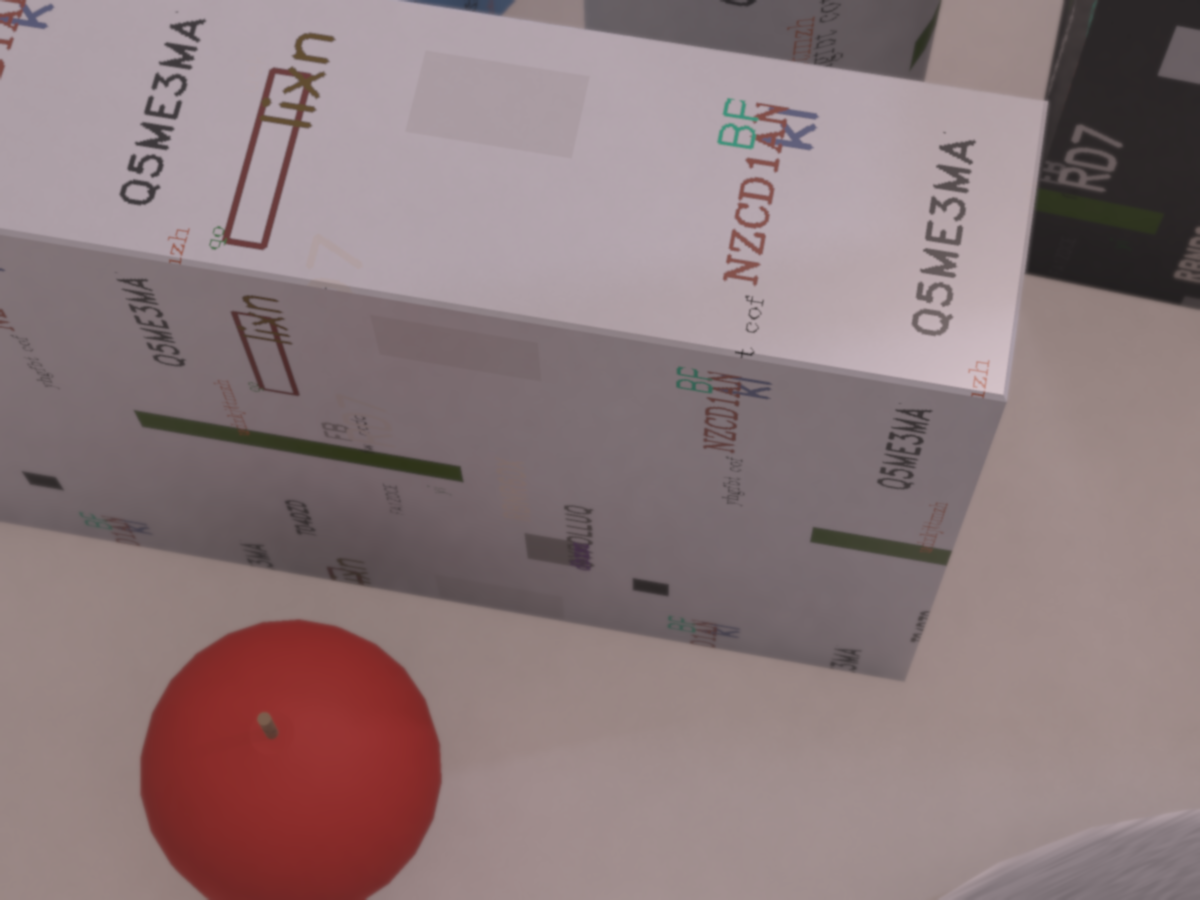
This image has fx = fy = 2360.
Give me the range from the camera to the spot at (230, 455). I need it in centimeters. Answer: Approx. 45.8cm.
Where along the depth axis is the spot at (212, 418), counting from the camera in centimeters? Answer: Approx. 44.1cm.
Which is nearer to us in this shot, the spot at (748, 542) or the spot at (178, 184)? Answer: The spot at (178, 184).
Estimate the distance from the camera to the spot at (160, 809). I need it in centimeters. Answer: Approx. 45.9cm.
How far away does the spot at (508, 825) sit from the point where this was shot in centimeters? Answer: Approx. 50.1cm.
Work out how far the spot at (1187, 197) is from the camera's viewpoint. I need it in centimeters. Answer: Approx. 49.8cm.
